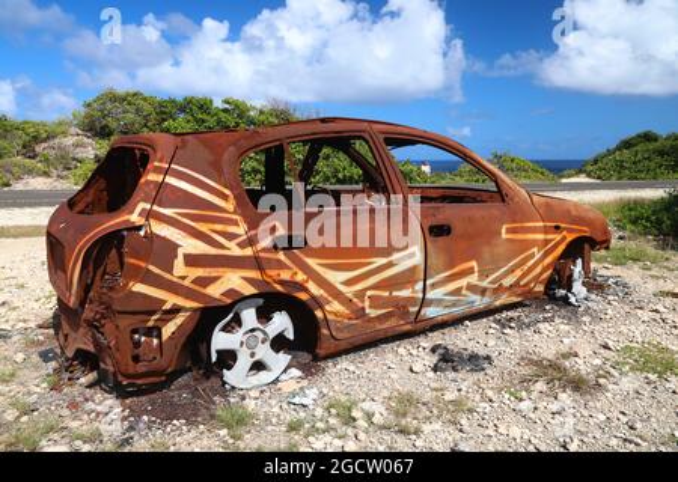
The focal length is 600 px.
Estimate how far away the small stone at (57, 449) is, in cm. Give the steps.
Endpoints: (42, 448), (70, 448)
Physical span ≈ 15.0 cm
Apparent span = 70 − 42 = 28 px
Depth = focal length × physical span ÷ apparent span = 600 × 15.0 ÷ 28 = 321.4 cm
